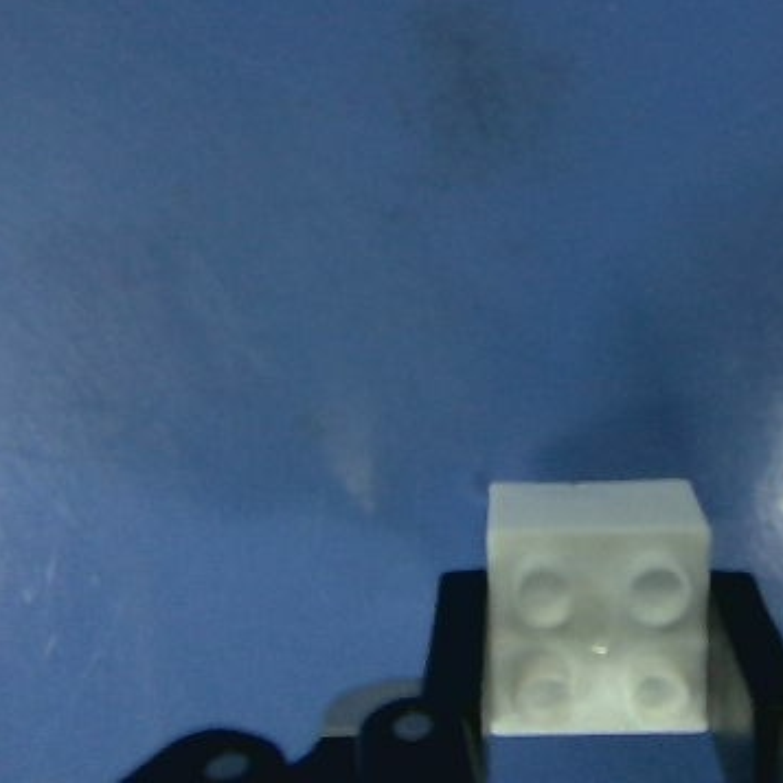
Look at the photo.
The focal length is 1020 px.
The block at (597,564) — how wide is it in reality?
3.2 cm

